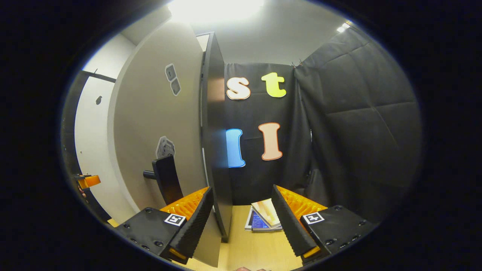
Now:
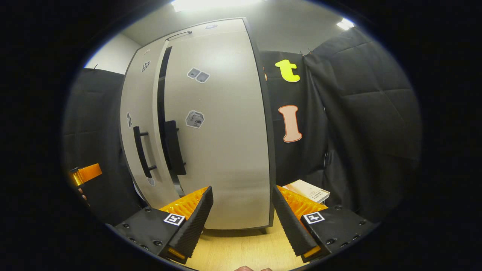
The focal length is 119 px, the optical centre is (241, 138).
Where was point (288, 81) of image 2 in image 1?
[273, 96]
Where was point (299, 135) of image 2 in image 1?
[280, 153]
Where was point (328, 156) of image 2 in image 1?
[311, 175]
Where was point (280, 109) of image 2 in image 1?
[260, 126]
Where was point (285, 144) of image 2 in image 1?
[263, 162]
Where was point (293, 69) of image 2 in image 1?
[280, 83]
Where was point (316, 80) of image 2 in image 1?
[304, 95]
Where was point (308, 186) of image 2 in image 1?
hidden
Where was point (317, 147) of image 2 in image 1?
[299, 166]
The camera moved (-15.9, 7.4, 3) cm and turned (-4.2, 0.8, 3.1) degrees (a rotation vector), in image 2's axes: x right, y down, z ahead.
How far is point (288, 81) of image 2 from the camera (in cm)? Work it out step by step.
In image 1: (273, 96)
Lens distortion: too large to triangulate
Depth by eye ≈ 78.3 cm
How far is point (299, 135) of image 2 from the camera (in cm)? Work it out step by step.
In image 1: (280, 153)
Lens distortion: too large to triangulate
Depth by eye ≈ 81.3 cm
